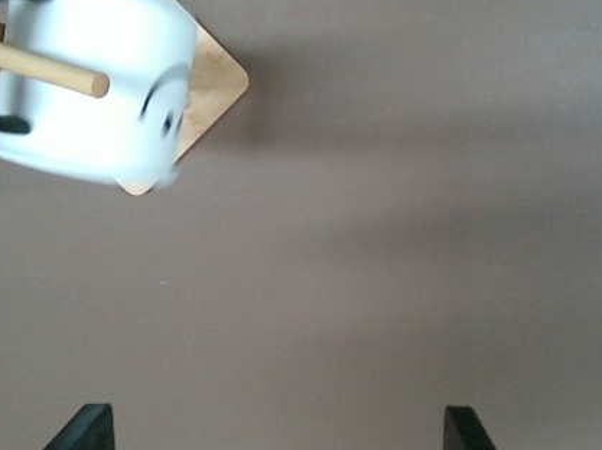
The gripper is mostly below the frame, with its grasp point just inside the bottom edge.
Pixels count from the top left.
Does the TCP fall short of the mug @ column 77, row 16 after 60 mm along its heading? yep
Which side of the fingers is the mug on, and how far over? left 89 mm
Based on the wrist camera, what up or down move of the end effector aligns it with the mug? up 143 mm
